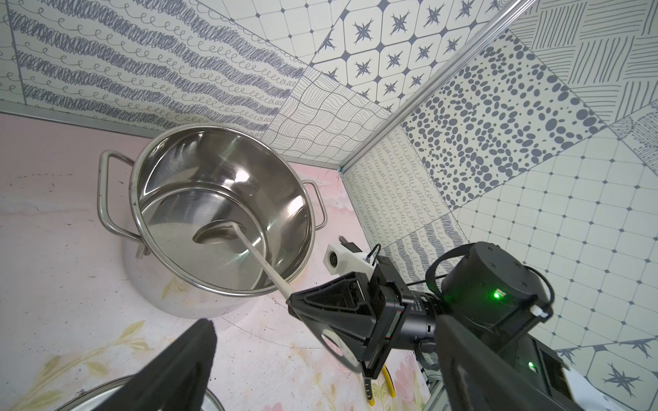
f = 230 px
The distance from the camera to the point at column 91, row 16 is 32.5 cm.
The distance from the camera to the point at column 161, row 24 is 36.1 cm.
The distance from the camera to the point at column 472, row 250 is 22.5 cm.
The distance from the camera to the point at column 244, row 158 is 45.3 cm.
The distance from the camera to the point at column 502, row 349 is 21.8 cm.
